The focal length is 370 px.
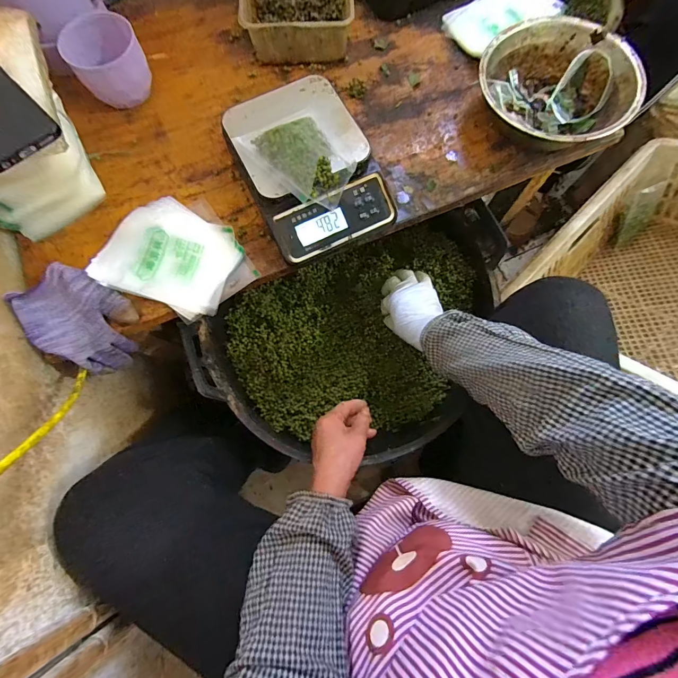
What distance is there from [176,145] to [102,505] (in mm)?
456

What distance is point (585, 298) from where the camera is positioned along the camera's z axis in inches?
15.90

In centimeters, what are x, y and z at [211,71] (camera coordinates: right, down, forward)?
(-18.8, -39.4, 53.9)

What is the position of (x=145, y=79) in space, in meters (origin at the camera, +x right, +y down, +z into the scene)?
(-0.271, -0.364, 0.513)

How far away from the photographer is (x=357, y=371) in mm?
613

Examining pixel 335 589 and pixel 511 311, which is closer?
pixel 335 589

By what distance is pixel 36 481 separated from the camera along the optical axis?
359mm

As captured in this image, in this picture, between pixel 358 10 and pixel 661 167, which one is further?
pixel 661 167

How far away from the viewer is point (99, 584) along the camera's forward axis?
33.8 centimetres

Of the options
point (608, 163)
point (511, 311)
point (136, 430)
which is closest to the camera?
point (511, 311)

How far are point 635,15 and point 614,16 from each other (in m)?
0.037

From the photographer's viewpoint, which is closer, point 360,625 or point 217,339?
point 360,625

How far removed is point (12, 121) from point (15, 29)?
0.462ft

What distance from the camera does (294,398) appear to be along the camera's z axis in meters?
0.579

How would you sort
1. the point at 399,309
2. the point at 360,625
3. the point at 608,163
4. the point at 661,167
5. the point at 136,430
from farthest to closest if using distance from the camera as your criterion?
the point at 608,163
the point at 661,167
the point at 136,430
the point at 399,309
the point at 360,625

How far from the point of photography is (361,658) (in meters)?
0.304

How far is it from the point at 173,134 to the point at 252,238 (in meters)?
0.207

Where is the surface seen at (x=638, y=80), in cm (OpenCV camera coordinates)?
(36.3, -31.3, 44.3)

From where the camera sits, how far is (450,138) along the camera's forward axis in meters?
0.498

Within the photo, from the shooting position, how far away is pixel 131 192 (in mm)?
483

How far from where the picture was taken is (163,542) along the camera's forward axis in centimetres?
37.2

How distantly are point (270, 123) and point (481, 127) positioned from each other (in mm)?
286

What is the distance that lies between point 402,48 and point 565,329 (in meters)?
0.469
